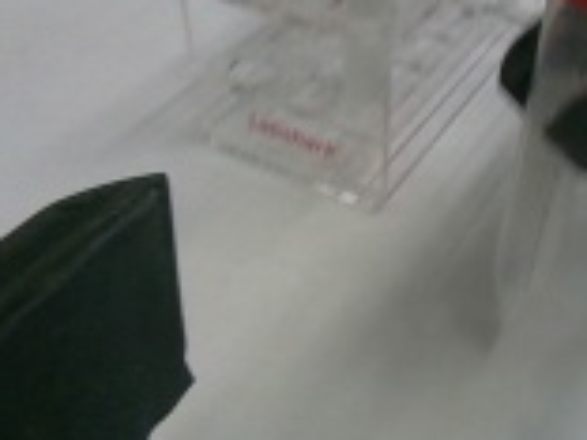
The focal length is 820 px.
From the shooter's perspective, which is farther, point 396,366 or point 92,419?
point 396,366

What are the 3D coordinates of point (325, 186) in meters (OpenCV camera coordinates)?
(0.013, -0.013, 0.310)

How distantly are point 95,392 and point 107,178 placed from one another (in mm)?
247

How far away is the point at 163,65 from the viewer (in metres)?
0.370

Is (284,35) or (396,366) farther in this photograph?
(284,35)

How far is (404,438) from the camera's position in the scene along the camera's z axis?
9.16 inches

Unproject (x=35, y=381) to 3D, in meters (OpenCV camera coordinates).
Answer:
(-0.020, 0.013, 0.073)

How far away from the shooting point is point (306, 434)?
9.32 inches

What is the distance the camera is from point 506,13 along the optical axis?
15.24 inches

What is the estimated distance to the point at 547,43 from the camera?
16.3cm

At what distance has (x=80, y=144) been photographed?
335 millimetres

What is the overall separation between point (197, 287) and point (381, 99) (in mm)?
85

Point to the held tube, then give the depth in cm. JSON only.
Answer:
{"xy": [551, 84], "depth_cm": 16.6}

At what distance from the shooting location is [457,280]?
27.3 cm

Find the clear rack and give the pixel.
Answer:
[306, 133]

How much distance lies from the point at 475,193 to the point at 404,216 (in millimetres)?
30

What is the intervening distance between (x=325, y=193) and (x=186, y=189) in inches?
1.97

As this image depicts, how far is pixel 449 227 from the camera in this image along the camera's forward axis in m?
0.291

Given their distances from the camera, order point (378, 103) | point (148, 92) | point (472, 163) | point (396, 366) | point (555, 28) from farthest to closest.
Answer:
1. point (148, 92)
2. point (472, 163)
3. point (378, 103)
4. point (396, 366)
5. point (555, 28)
